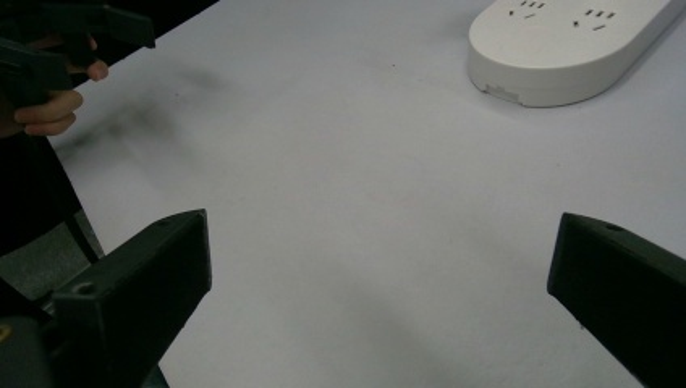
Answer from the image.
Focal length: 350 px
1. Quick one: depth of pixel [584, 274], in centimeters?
7.9 centimeters
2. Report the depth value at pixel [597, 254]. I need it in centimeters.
7.5 centimeters
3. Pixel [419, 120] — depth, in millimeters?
248 millimeters
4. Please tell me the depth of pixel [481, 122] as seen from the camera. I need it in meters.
0.230 meters
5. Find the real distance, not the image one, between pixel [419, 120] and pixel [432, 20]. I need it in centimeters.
13.7 centimeters
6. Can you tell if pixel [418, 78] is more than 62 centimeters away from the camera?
no
